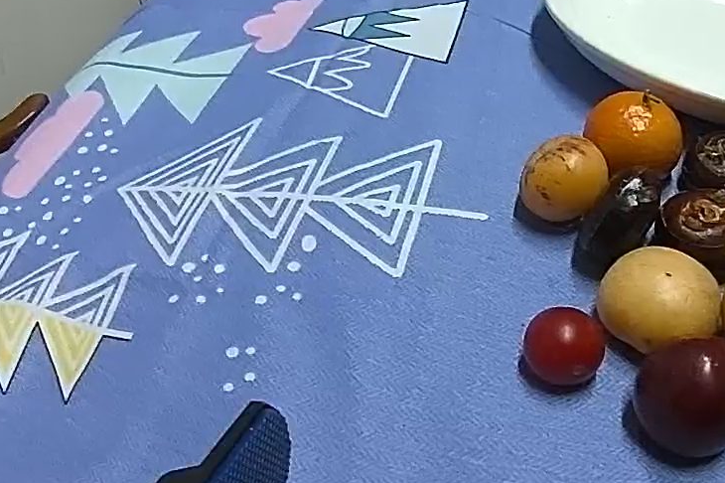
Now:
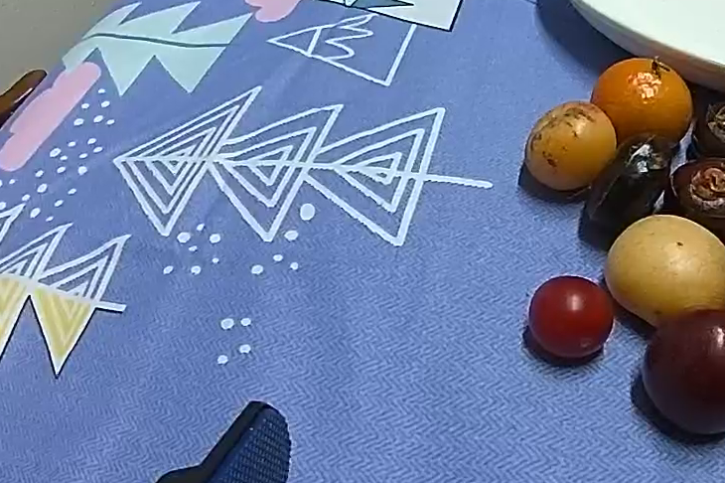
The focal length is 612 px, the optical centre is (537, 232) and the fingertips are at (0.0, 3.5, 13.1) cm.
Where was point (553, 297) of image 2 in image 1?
[547, 327]
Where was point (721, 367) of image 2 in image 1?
[709, 393]
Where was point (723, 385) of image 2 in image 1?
[711, 410]
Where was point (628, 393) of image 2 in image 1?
[619, 418]
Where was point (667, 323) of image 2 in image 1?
[657, 351]
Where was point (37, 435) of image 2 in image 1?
[47, 458]
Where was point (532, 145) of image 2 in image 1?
[527, 178]
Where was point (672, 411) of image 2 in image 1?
[662, 436]
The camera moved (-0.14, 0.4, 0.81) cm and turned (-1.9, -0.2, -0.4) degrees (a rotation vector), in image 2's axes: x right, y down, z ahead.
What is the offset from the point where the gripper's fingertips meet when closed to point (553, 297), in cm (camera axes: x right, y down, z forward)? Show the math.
Same point in image 1: (547, 327)
Lens distortion: small
With the camera's turn undone = (547, 327) rotated by (1.9, 0.2, 0.4) degrees = (548, 306)
Shift in y = 306 - 297 = 9 px, too small to triangulate
Depth by eye: about 19.4 cm
Right of the camera = (x - centre x) * depth / focal length = (553 - 537) * 19.4 / 612 = 0.5 cm
Down from the camera = (y - centre y) * depth / focal length = (297 - 232) * 19.4 / 612 = 2.1 cm
From the fingertips = (right, down, depth) - fingertips = (0.5, 2.1, 19.4) - (0.0, 3.5, 13.1) = (0.5, -1.4, 6.3) cm
Is that point where the fingertips would close? no
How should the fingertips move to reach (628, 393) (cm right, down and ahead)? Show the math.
Same point in image 1: (619, 418)
Lens distortion: small
With the camera's turn undone = (619, 418) rotated by (1.9, 0.2, 0.4) degrees = (619, 397)
Shift in x = 619 - 628 = -9 px, too small to triangulate
Depth by eye: about 19.4 cm
Right of the camera: about 3.0 cm
Down from the camera: about 5.2 cm
From the fingertips = (right, down, depth) - fingertips = (3.0, 5.2, 19.4) - (0.0, 3.5, 13.1) = (3.0, 1.7, 6.3) cm
Is that point where the fingertips would close? no
